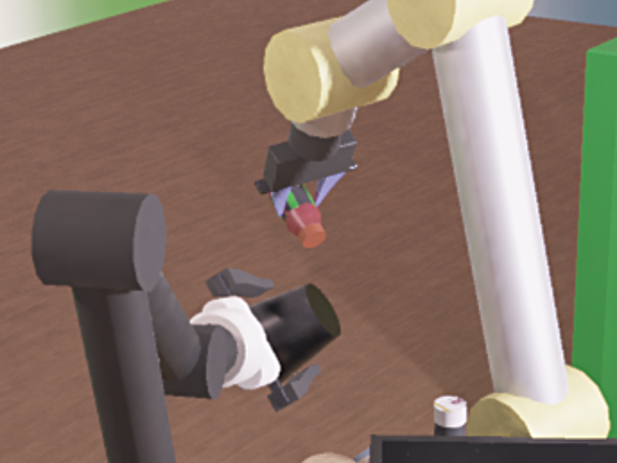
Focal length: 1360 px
The estimated depth of the spot at (260, 334) from the camera is 1.16m.
The estimated depth of the spot at (70, 228) from the camera is 0.78m.
The estimated depth of the spot at (503, 329) from the camera is 1.37m.
